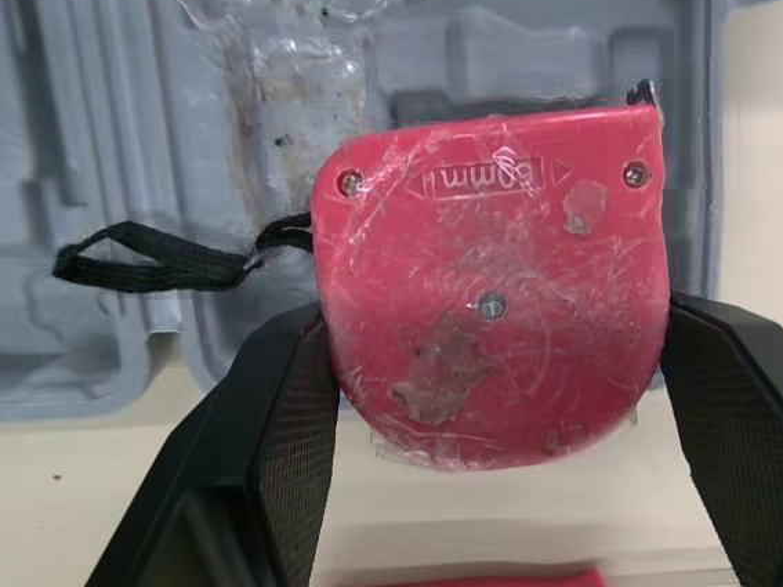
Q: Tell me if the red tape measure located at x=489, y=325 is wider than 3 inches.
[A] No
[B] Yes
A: [A]
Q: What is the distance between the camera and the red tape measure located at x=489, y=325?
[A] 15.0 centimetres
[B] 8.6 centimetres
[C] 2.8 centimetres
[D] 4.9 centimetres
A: [B]
